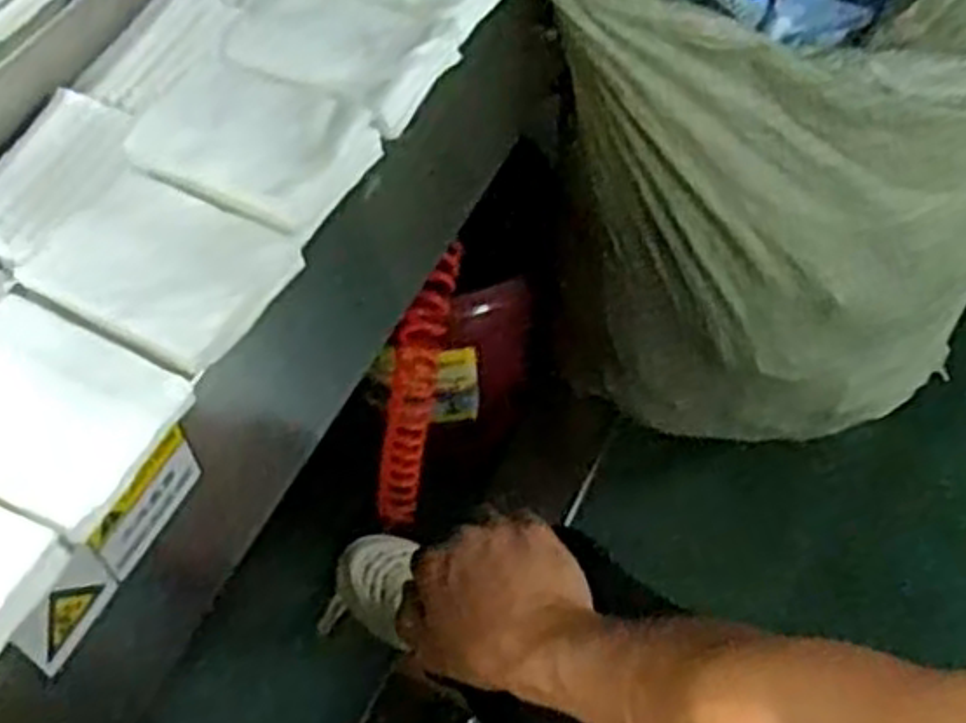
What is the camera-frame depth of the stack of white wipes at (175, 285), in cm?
47.0
